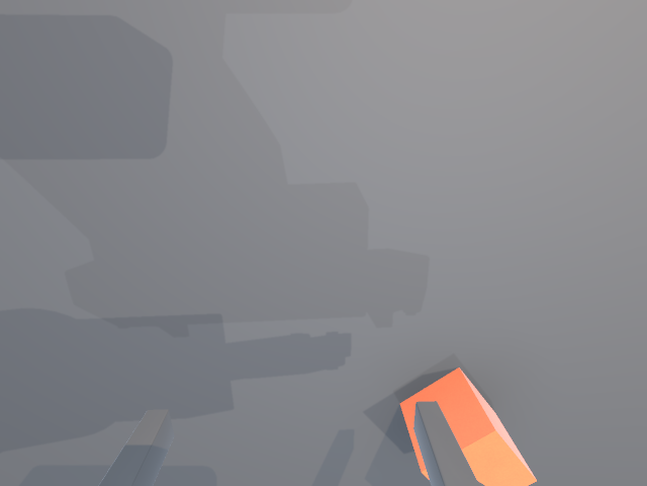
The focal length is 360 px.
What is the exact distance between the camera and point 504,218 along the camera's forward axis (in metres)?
0.15

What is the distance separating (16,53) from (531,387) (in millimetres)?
251

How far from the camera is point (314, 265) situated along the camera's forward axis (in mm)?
151

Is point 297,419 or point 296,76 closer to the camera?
point 296,76

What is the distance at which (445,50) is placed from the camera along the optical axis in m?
0.12

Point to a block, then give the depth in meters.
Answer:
(472, 431), 0.145 meters

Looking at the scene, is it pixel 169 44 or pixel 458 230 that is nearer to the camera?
pixel 169 44

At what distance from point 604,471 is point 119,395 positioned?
26.1 centimetres

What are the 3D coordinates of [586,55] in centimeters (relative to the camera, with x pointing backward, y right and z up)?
(-12.7, 9.2, 6.6)

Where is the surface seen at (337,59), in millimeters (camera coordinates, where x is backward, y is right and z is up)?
(-124, 5, 63)

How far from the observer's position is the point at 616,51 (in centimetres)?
12.7

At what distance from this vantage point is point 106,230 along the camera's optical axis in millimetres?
142

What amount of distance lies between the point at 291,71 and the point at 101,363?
14.9cm

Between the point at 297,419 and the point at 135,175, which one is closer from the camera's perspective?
the point at 135,175

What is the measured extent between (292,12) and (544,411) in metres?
0.21

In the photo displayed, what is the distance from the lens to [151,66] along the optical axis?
0.12 metres

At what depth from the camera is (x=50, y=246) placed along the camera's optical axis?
0.14 meters

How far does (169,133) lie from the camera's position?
0.13 meters
